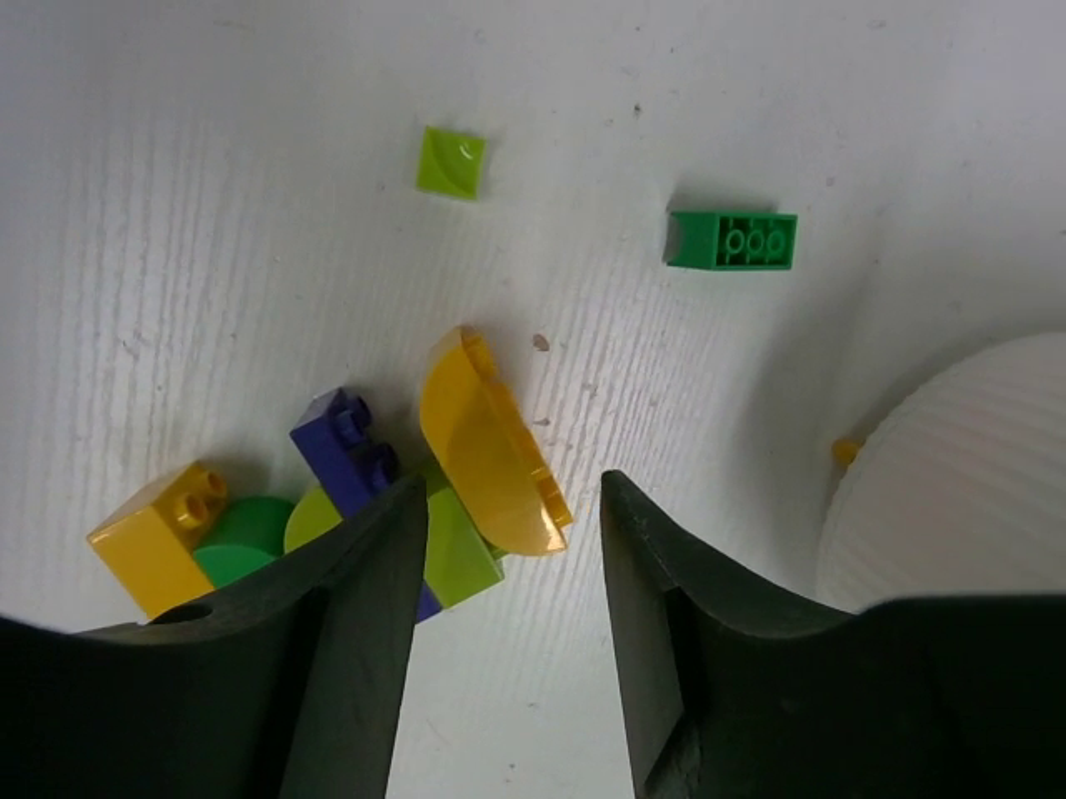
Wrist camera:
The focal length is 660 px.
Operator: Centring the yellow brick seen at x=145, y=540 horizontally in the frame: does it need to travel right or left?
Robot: Right
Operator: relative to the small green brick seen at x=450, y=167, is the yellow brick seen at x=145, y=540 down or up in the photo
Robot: Down
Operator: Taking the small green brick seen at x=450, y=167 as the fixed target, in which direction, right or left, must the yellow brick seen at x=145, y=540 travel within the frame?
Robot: Right
